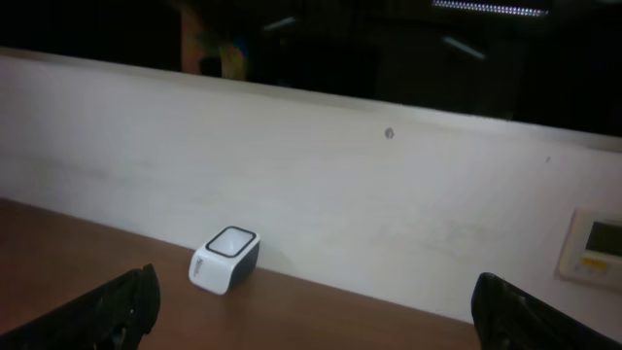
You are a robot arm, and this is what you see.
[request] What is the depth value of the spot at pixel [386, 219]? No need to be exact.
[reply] 25 inches
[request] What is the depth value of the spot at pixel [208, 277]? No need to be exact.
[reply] 23 inches
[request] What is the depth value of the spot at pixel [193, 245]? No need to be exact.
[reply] 29 inches
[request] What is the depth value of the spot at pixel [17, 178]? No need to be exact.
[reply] 33 inches
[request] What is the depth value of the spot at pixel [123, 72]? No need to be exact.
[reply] 28 inches
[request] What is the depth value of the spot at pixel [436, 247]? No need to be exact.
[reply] 24 inches
